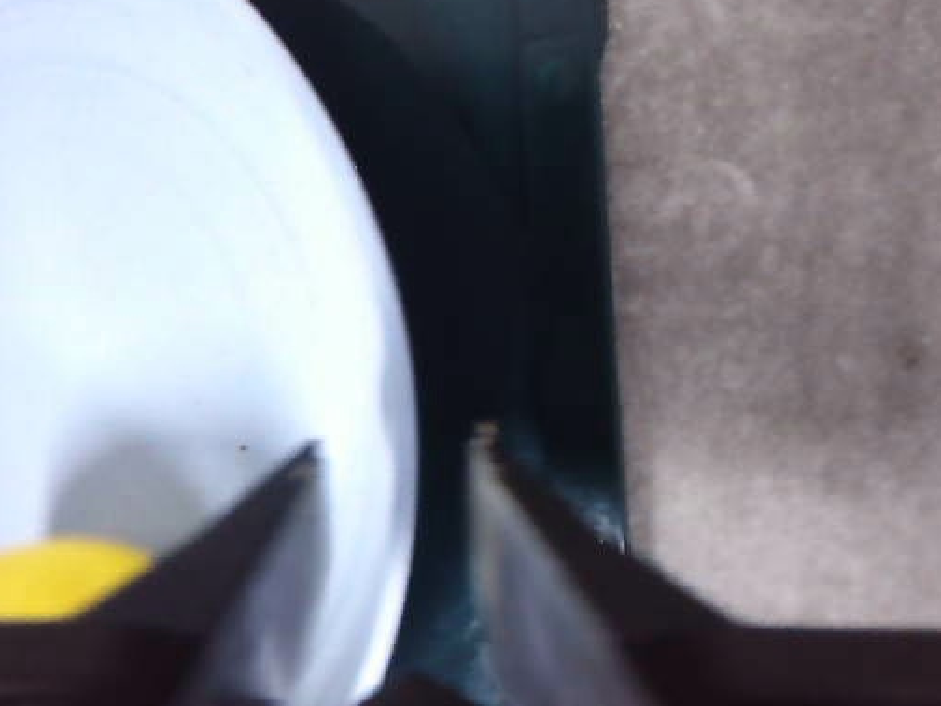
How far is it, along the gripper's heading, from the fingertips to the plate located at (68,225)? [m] 0.071 metres
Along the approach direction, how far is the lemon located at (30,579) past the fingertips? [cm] 1.9 centimetres
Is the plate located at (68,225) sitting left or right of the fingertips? left
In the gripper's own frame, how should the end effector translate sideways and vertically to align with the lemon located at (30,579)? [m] left 0.067 metres / down 0.030 metres
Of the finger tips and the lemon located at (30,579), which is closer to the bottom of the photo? the lemon located at (30,579)
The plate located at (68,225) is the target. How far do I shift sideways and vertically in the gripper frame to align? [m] left 0.072 metres / up 0.021 metres
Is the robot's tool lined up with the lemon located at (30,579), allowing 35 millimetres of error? no
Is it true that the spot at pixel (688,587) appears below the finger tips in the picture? yes
